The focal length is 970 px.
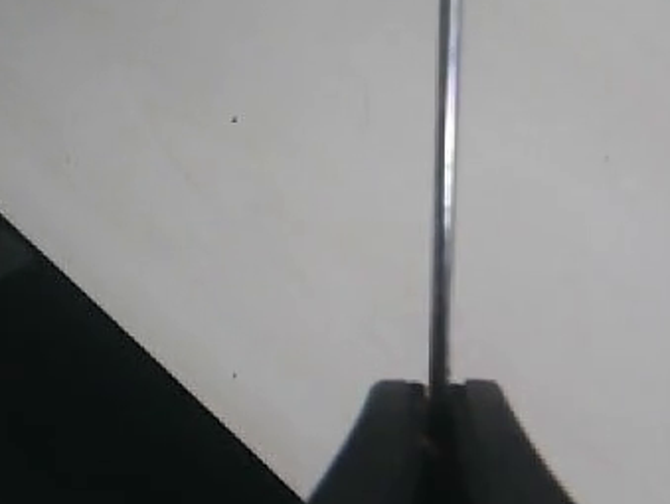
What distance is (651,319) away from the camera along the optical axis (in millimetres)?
247

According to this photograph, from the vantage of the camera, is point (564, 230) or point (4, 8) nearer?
point (564, 230)

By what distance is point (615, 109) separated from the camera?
0.797 feet

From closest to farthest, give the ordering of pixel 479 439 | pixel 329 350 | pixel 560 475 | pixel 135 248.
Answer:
1. pixel 479 439
2. pixel 560 475
3. pixel 329 350
4. pixel 135 248

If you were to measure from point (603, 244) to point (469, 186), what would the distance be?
0.134ft

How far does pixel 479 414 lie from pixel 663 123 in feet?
0.509

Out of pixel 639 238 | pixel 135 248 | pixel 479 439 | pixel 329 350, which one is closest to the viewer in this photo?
pixel 479 439

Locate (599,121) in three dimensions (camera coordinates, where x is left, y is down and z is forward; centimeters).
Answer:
(-6.8, -3.4, 24.6)

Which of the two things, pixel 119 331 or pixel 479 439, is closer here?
pixel 479 439

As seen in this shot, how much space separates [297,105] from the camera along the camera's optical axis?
29.5cm

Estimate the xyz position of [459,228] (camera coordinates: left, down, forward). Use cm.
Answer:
(-3.5, -0.7, 27.2)

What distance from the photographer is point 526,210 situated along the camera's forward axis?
26.1 cm

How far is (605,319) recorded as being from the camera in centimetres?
25.3

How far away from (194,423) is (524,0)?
0.625ft

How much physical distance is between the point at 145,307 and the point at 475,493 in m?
0.261

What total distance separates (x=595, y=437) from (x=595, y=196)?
0.214 ft

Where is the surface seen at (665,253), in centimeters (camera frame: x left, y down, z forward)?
(-8.4, 0.1, 24.2)

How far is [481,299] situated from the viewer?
0.272 meters

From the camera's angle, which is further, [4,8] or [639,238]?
[4,8]

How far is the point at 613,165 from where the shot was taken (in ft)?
0.806

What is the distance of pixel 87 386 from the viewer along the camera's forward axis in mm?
413

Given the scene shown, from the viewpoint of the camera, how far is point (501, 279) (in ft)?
0.879

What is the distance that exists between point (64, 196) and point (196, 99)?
69 millimetres
